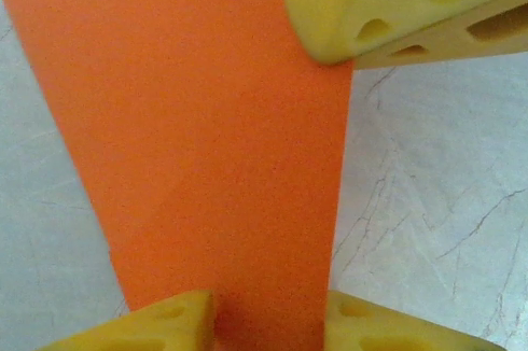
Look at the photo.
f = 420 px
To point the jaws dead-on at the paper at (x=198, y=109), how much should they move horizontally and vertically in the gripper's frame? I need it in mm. 15 millimetres to the left; 36 millimetres up
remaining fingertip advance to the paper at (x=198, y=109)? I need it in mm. 33 millimetres
